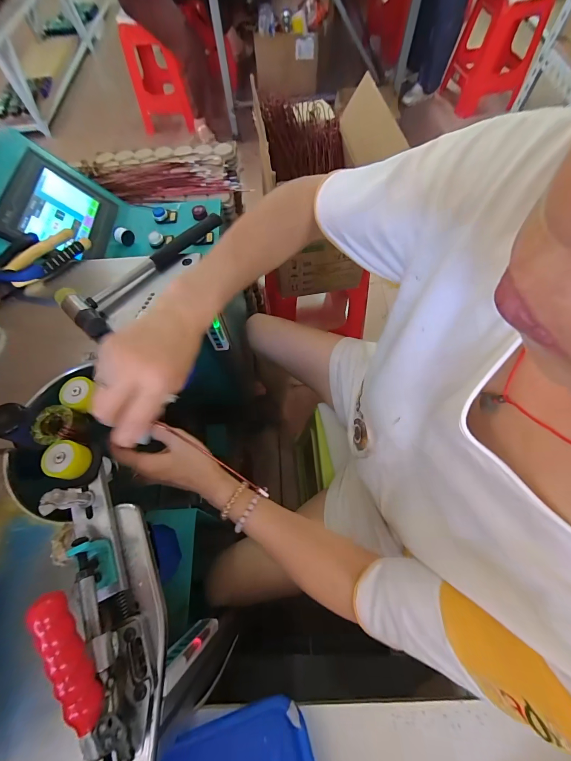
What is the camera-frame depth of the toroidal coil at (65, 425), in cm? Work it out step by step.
Opposite edges: (31, 426), (91, 424)
Physical size across the line of sight ≈ 6.3 cm
Size in the image = sqrt((91 - 31)^2 + (426 - 424)^2) = 60 px
Focal length ≈ 310 px
Distance = focal length * physical size / size in the image = 310 * 6.3 / 60 = 32.5 cm
